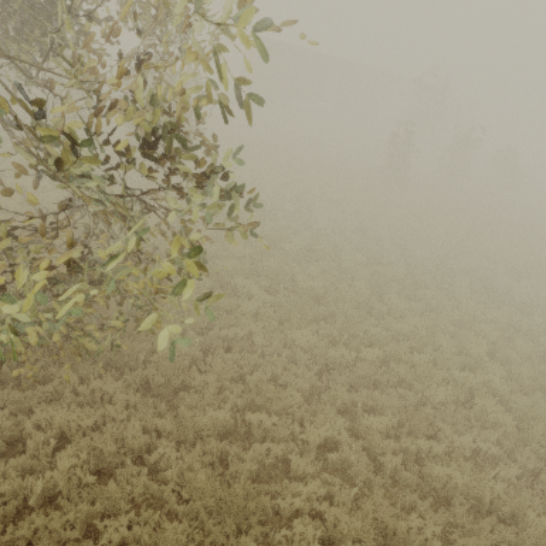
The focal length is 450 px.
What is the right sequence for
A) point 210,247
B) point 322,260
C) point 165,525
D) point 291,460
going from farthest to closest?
point 322,260, point 210,247, point 291,460, point 165,525

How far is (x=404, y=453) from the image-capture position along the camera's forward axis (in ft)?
25.0

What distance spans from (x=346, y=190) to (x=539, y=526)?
1839 centimetres

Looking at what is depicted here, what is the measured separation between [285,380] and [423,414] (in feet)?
8.98

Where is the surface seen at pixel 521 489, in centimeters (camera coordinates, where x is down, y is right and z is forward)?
(377, 433, 710)

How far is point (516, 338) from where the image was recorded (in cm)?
1153

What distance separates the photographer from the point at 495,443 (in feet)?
26.4

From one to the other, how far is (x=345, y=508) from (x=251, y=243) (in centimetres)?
1027

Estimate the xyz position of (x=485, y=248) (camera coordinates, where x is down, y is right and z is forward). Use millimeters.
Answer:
(-1025, 9429, 19521)

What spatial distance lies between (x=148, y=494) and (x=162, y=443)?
0.75 meters

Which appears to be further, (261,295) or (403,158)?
(403,158)

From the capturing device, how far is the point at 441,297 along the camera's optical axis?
13.3m

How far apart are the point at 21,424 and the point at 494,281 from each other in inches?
567

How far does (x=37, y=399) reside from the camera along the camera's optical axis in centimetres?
721

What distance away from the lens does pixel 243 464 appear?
6.57 meters

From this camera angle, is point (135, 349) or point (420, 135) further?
point (420, 135)

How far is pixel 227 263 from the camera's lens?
12327 millimetres

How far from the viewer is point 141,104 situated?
3.48 metres

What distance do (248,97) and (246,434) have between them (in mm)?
6047

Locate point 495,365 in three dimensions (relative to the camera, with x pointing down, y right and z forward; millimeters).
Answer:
(2173, 5276, 10074)

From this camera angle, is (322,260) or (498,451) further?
(322,260)

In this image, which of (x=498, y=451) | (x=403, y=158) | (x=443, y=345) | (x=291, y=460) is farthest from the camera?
(x=403, y=158)
